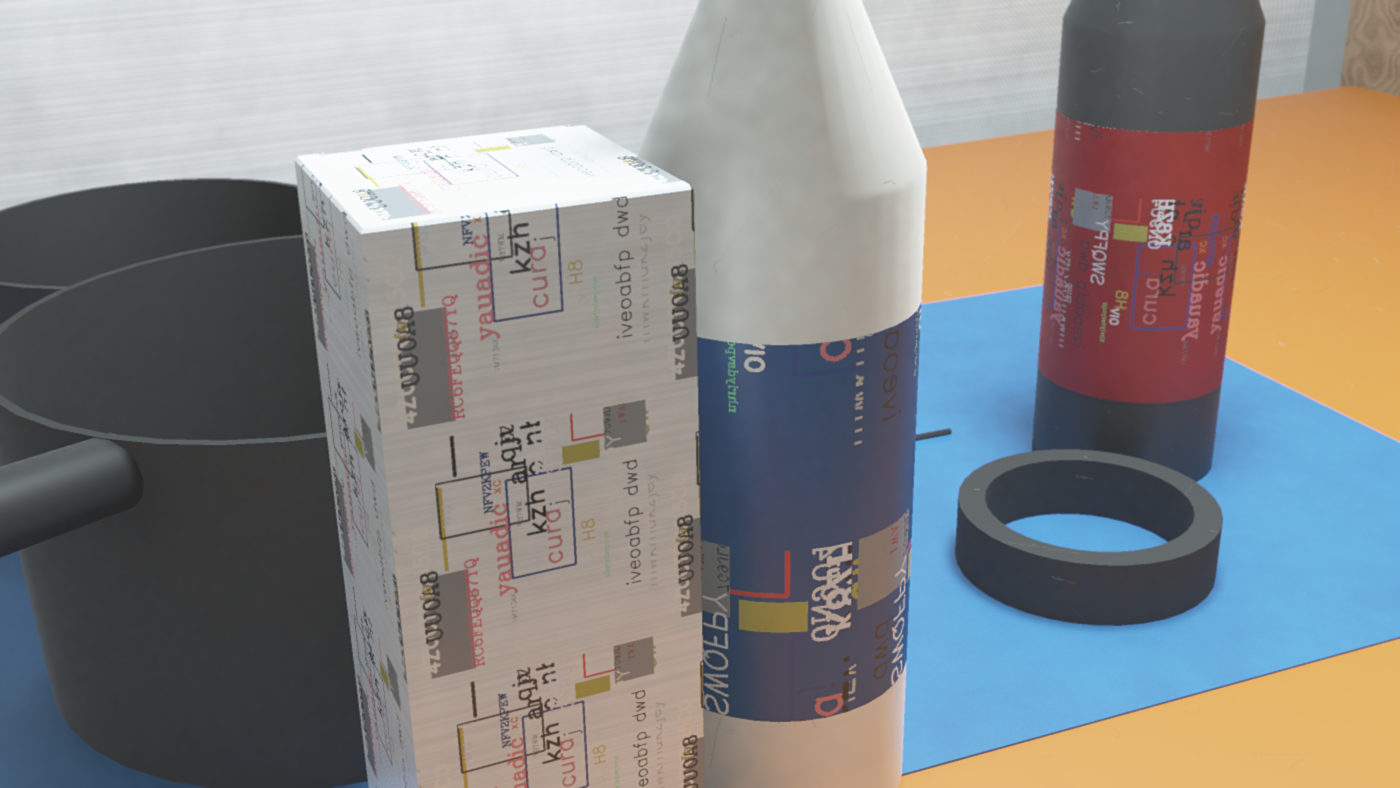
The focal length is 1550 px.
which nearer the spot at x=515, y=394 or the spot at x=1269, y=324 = The spot at x=515, y=394
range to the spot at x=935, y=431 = 0.692 m
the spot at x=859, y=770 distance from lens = 0.438 m
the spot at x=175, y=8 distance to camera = 0.984 m
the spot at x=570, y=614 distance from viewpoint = 0.359 m
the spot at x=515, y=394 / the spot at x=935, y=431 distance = 0.387 m
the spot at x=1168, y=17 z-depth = 0.569 m
